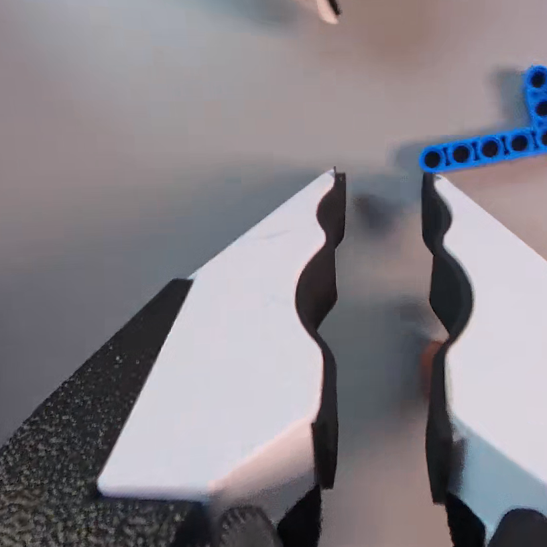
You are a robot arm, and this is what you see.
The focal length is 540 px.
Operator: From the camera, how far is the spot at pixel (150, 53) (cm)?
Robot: Approximately 17.7 centimetres.
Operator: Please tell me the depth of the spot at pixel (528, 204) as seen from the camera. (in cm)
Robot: Somewhere near 13.9 centimetres.
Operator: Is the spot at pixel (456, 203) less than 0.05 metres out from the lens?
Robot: Nope.
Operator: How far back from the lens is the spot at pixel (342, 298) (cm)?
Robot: Estimated at 16.0 centimetres.
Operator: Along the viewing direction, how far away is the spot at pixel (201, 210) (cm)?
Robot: I'd estimate 17.4 centimetres.
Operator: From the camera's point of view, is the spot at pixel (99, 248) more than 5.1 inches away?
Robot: Yep.
